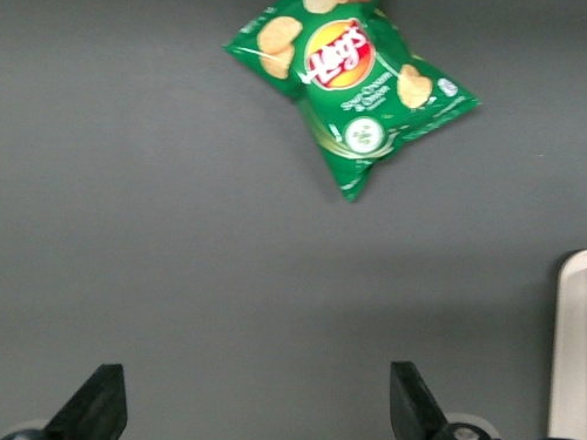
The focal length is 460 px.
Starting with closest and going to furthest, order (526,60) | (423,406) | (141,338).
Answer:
(423,406)
(526,60)
(141,338)

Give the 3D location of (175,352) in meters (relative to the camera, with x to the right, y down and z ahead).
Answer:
(-0.144, 0.162, 0.552)

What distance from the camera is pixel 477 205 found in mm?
513

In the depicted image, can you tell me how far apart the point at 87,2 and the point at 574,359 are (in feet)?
2.254

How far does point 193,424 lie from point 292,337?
171 millimetres

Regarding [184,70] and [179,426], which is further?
[179,426]

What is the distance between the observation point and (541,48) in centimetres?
48.5

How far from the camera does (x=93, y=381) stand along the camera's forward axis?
134 mm

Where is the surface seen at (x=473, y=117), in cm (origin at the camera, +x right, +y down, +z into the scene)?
(19.7, -11.2, 49.9)

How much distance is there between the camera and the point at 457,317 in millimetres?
533

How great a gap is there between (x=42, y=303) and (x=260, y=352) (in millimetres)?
272

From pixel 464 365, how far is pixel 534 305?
10.7 cm

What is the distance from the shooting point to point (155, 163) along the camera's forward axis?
20.41 inches

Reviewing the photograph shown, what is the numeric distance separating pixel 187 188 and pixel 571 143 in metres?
0.429

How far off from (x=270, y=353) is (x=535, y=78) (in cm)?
43.0

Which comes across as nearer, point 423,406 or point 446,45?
point 423,406

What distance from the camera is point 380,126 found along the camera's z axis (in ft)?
1.476

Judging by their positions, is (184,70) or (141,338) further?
(141,338)

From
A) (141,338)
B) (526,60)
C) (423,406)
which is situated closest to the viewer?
(423,406)

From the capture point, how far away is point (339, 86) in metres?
0.433

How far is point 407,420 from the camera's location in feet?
0.403

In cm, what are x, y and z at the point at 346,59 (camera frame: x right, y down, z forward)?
(5.0, -15.0, 42.5)

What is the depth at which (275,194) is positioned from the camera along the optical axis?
519mm
